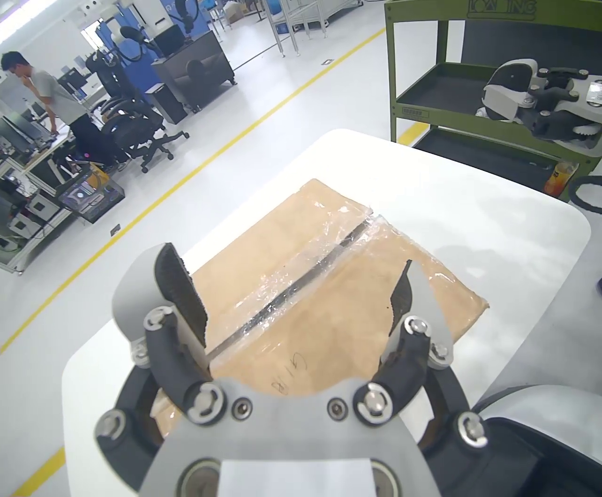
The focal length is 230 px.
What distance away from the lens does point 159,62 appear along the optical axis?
2.58 meters

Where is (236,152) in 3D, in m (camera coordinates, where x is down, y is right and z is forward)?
(-0.903, -0.528, 2.062)

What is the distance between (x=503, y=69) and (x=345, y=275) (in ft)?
0.88

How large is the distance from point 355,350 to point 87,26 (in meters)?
6.54

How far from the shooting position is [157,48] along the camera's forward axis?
2570 millimetres

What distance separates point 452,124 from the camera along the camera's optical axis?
75.9 centimetres

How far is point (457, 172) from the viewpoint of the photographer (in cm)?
42.9

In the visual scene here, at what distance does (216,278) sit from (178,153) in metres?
2.76

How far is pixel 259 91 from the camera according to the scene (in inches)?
104.35

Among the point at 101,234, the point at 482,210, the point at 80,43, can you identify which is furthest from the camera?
the point at 80,43

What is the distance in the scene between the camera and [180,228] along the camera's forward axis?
5.718 ft

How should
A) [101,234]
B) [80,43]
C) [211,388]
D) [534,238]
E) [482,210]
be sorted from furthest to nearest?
[80,43] > [101,234] > [482,210] > [534,238] > [211,388]

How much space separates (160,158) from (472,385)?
318.0 cm

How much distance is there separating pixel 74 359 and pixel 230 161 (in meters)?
1.84

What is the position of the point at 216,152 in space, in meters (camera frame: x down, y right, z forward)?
(-0.971, -0.765, 2.199)

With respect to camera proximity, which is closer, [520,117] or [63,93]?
[520,117]

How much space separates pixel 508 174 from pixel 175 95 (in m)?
3.69

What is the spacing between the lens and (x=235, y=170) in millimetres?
1903

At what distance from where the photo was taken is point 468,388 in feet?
0.87

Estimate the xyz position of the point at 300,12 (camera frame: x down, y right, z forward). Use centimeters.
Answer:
(-311.3, 8.8, 273.2)

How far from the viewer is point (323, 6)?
9.419ft

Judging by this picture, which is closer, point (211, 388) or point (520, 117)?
point (211, 388)

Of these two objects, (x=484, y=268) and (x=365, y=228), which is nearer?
(x=365, y=228)
